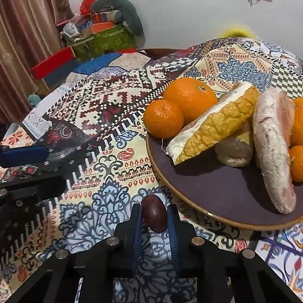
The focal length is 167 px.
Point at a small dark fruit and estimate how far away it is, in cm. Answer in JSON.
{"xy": [153, 213], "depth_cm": 11.5}
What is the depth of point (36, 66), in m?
0.684
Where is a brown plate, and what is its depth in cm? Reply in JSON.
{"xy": [224, 190], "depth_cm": 12.7}
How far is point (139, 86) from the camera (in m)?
0.236
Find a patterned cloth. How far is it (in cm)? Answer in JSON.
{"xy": [109, 163], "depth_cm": 16.7}
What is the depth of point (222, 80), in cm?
27.1
